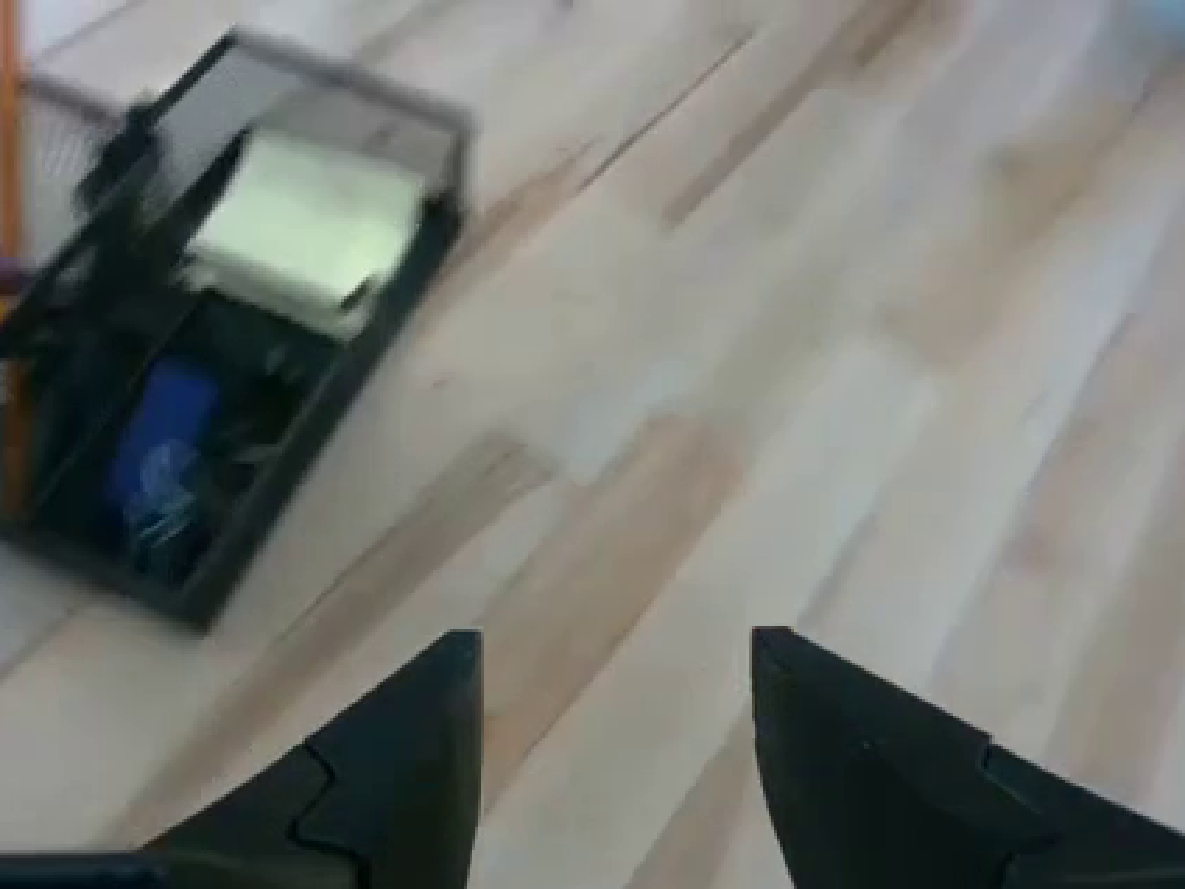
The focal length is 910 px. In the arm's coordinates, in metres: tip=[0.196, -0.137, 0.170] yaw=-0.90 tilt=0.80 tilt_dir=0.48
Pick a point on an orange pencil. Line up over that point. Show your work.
Orange pencil: at (6, 241)
Where the gripper would land: (458, 822)
Error right in the picture ~ -0.140 m
Error up in the picture ~ 0.147 m
Picture right, in the arm's axes = (cos(yaw), sin(yaw)) = (cos(-0.90), sin(-0.90)) = (0.622, -0.783)
Picture up, in the arm's axes = (-sin(yaw), cos(yaw)) = (0.783, 0.622)
Move = error right * picture right + error up * picture up = -0.140 * (0.622, -0.783) + 0.147 * (0.783, 0.622) = (0.028, 0.201) m
New position = tip + move = (0.196, -0.137) + (0.028, 0.201) = (0.224, 0.064) m
Distance to move = sqrt(0.028**2 + 0.201**2) = 0.203 m
Lined up before moving (within 0.02 m)? 0.203 >= 0.02, so no
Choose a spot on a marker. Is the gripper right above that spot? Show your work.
Marker: at (160, 459)
Where the gripper would land: (458, 822)
Error right in the picture ~ -0.099 m
Error up in the picture ~ 0.104 m
Picture right, in the arm's axes = (cos(yaw), sin(yaw)) = (cos(-0.90), sin(-0.90)) = (0.622, -0.783)
Picture up, in the arm's axes = (-sin(yaw), cos(yaw)) = (0.783, 0.622)
Move = error right * picture right + error up * picture up = -0.099 * (0.622, -0.783) + 0.104 * (0.783, 0.622) = (0.020, 0.142) m
New position = tip + move = (0.196, -0.137) + (0.020, 0.142) = (0.216, 0.005) m
Distance to move = sqrt(0.020**2 + 0.142**2) = 0.143 m
Lined up (within 0.02 m)? 0.143 >= 0.02, so no
